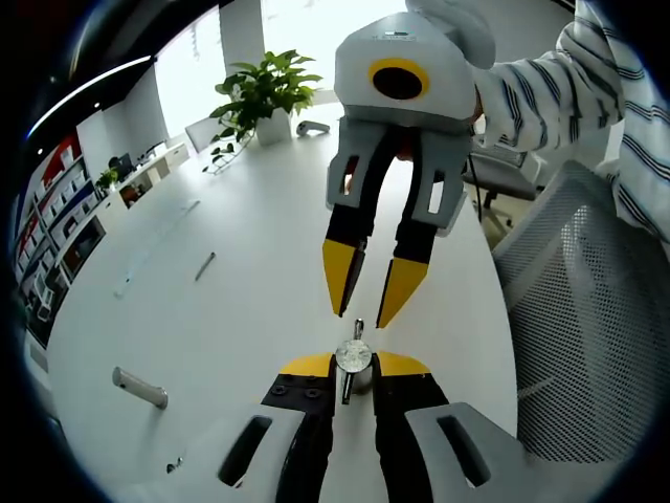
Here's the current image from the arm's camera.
Operator: Could you check which is nearer to the camera, the spot at pixel (283, 113) or the spot at pixel (186, 347)?
Robot: the spot at pixel (186, 347)
Operator: Could you check which is nearer to the camera, the metal pin at pixel (355, 357) or the spot at pixel (316, 227)?
Robot: the metal pin at pixel (355, 357)
Operator: Could you check which is nearer to the camera, the spot at pixel (459, 270) or the spot at pixel (280, 162)?
Robot: the spot at pixel (459, 270)
Operator: Could you check which is nearer to the camera, the spot at pixel (214, 372) or the spot at pixel (483, 245)?
Robot: the spot at pixel (214, 372)
Operator: Kindly provide the distance between the spot at pixel (280, 162) and the metal pin at pixel (355, 357).
Robot: around 20.8 in
